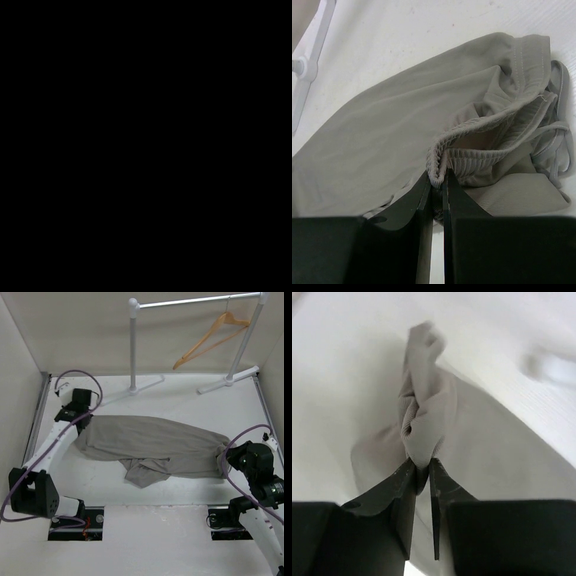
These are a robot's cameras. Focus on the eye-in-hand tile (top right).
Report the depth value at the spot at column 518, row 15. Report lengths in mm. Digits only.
278
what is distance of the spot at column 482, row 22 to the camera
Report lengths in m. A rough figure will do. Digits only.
0.31
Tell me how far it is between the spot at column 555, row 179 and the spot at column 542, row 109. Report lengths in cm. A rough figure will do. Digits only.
8
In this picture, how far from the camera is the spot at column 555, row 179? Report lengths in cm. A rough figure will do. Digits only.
23
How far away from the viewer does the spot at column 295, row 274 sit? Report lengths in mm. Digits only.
30
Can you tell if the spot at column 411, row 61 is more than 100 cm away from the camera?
Nope
